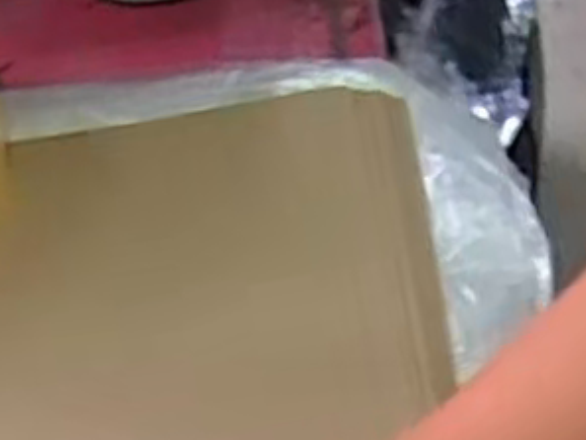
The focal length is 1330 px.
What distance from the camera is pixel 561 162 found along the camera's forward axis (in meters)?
1.572

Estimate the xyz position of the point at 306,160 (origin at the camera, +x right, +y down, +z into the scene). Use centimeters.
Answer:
(0.6, -2.5, 57.6)

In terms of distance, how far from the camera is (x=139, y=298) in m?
0.558

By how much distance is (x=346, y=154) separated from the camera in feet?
1.893

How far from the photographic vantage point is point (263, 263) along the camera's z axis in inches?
22.25

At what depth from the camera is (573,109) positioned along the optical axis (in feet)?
5.325

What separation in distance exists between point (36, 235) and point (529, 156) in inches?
27.54

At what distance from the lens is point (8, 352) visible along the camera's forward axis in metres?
0.539

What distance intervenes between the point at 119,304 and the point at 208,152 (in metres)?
0.076

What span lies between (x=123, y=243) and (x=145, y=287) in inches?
0.81

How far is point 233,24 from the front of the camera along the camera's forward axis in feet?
2.065

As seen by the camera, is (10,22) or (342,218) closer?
(342,218)

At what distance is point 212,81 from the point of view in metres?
0.594

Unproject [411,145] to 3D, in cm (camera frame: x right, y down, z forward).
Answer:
(5.1, -3.2, 57.8)

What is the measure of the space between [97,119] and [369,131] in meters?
0.121

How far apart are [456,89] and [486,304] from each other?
0.781 meters

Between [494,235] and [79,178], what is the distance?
176mm

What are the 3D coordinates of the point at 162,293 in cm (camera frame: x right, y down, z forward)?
(-5.5, 3.1, 55.7)

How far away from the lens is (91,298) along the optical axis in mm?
551
